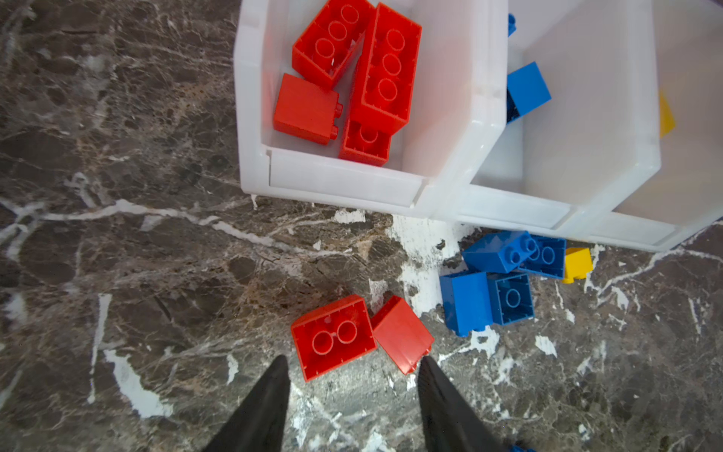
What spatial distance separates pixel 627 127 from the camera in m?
0.163

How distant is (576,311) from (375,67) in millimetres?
269

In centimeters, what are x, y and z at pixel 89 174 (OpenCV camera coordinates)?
(-15.5, -2.8, 15.0)

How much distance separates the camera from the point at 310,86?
0.171 meters

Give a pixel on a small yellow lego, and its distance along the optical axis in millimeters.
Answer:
[577, 264], 222 millimeters

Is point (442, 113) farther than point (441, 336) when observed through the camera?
No

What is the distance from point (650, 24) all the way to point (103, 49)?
0.356 m

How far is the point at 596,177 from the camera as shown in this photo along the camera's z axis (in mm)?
177

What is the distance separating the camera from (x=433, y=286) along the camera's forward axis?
20.2 cm

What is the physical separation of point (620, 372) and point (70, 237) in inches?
17.78

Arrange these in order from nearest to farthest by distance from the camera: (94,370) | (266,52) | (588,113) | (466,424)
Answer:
(466,424), (266,52), (94,370), (588,113)

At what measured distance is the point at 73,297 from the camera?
14.3 centimetres

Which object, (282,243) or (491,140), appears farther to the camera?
(282,243)

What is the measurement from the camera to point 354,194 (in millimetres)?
155

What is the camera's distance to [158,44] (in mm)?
166

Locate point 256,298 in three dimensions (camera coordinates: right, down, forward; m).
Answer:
(-0.063, 0.045, 0.168)

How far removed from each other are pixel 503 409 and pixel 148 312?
270 millimetres

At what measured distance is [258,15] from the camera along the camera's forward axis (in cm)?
10.5
